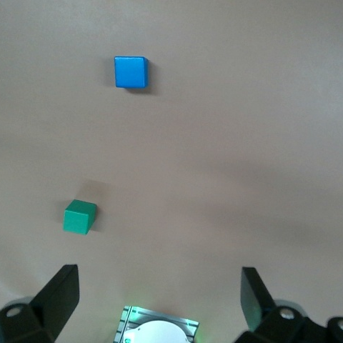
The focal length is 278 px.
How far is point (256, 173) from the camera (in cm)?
57.0
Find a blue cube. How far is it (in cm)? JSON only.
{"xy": [131, 72], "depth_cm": 46.2}
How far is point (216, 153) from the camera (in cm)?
55.6
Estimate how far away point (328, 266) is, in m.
0.647
